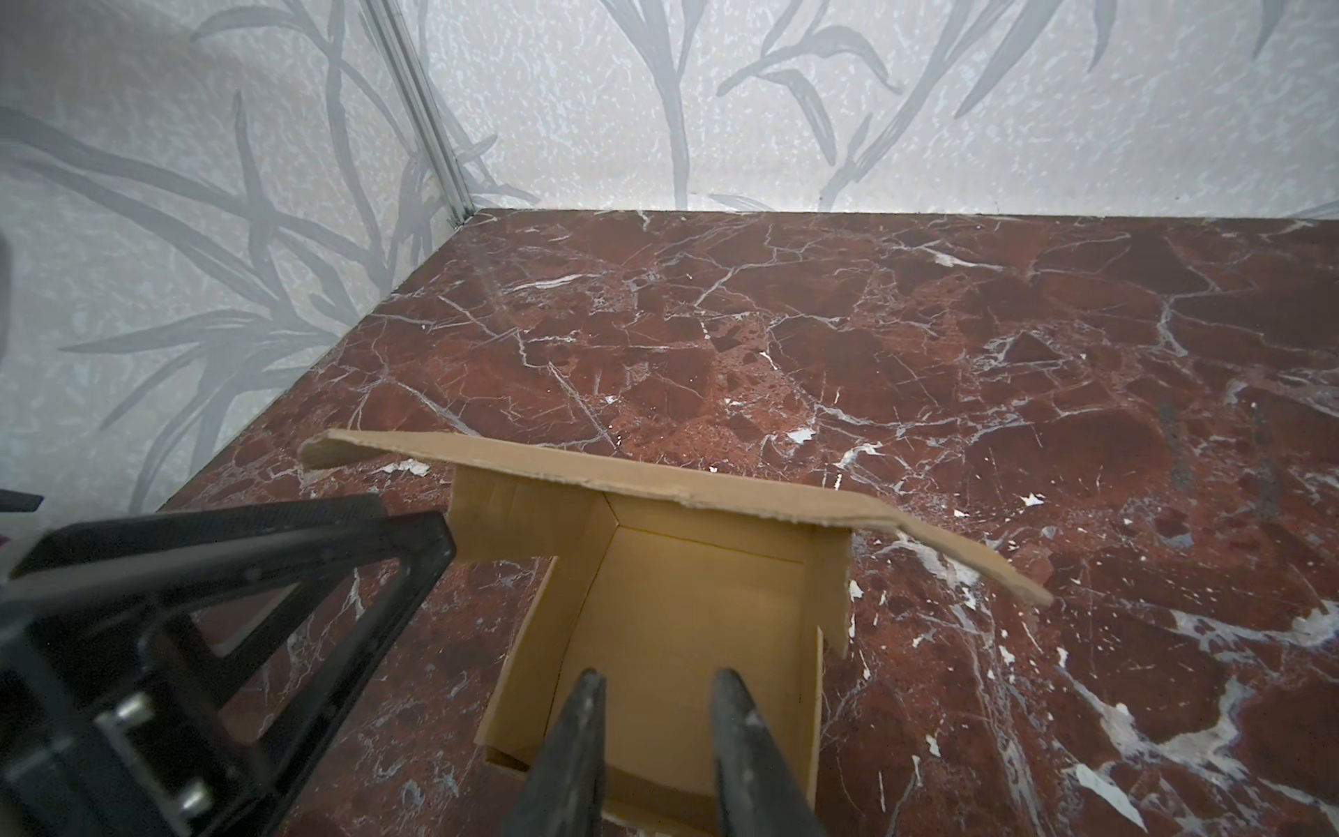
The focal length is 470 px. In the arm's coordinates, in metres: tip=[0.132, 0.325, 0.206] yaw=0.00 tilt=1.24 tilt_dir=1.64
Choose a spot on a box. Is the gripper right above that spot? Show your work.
Box: at (694, 579)
Spot straight below the gripper: (723, 818)
Offset right in the image ~ -0.006 m
Offset up in the image ~ 0.118 m
Image right, in the arm's axes = (cos(yaw), sin(yaw)) = (cos(0.00), sin(0.00)) = (1.000, 0.000)
Image up, in the arm's axes = (-sin(yaw), cos(yaw)) = (0.000, 1.000)
Move = offset right * image right + offset up * image up = -0.006 * (1.000, 0.000) + 0.118 * (0.000, 1.000) = (-0.006, 0.118) m
Target = tip + move = (0.132, 0.325) + (-0.006, 0.118) = (0.126, 0.443) m
Distance to move = sqrt((-0.006)**2 + 0.118**2) = 0.118 m
Lined up (within 0.02 m)? 0.118 >= 0.02, so no
